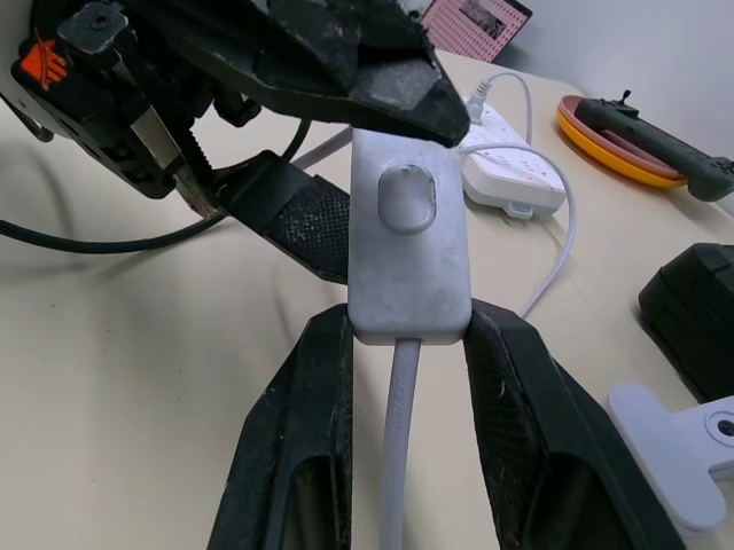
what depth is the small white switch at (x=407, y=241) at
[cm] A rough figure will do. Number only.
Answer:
10
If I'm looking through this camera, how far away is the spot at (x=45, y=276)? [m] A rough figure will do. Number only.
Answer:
0.20
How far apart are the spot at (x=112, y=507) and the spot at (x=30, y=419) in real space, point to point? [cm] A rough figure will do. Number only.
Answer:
5
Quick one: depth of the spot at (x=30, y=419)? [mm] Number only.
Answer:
161
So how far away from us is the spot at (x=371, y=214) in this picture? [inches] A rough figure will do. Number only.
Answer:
4
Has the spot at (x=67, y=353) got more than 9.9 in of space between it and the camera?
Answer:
no
